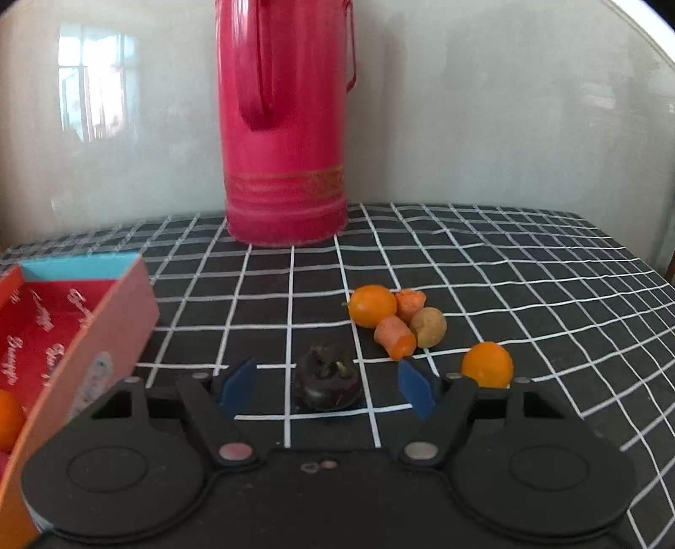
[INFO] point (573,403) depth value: 14.9 centimetres.
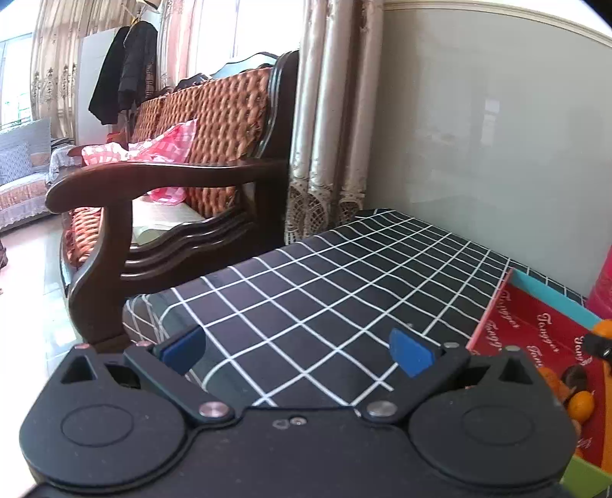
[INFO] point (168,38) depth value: 126.1 centimetres.
